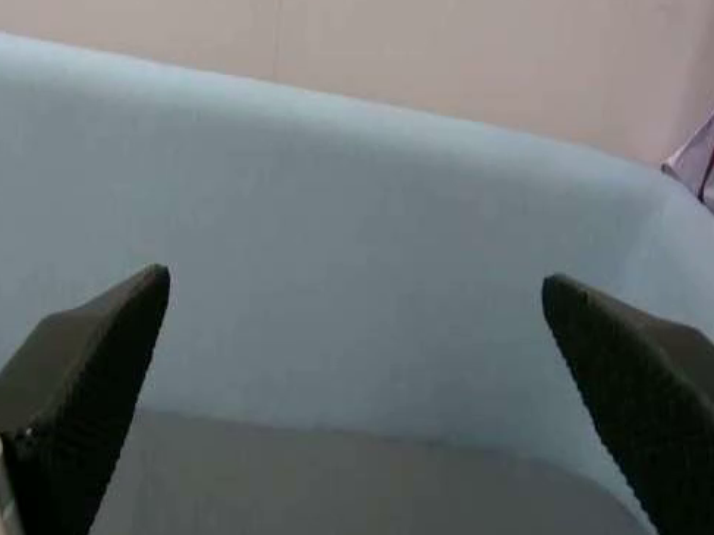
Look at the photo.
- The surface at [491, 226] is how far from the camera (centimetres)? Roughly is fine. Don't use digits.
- Forty centimetres
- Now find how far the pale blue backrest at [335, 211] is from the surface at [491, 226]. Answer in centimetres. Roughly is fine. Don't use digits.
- Thirteen centimetres
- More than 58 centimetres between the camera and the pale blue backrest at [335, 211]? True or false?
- False
